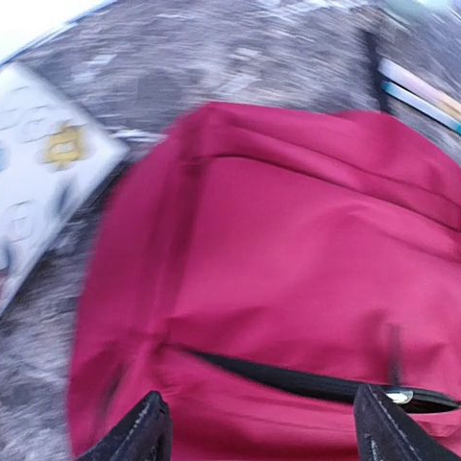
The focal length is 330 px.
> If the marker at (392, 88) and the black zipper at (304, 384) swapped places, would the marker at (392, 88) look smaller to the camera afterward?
no
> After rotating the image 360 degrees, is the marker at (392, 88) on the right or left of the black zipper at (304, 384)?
right
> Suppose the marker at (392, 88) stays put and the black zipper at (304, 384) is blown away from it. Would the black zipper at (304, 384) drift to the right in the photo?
no
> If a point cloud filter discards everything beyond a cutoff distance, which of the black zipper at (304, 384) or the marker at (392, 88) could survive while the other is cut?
the black zipper
